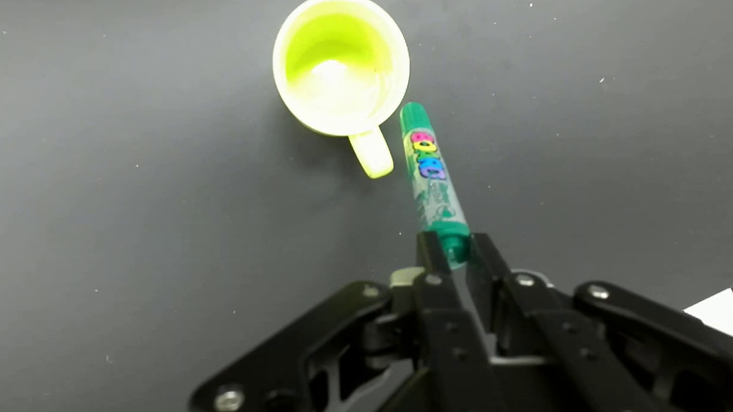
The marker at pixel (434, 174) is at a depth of 20.0 cm.
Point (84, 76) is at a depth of 35.0 cm.
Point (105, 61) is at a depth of 35.1 cm.
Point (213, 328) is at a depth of 39.1 cm.
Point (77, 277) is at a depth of 37.0 cm.
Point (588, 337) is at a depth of 9.4 cm.
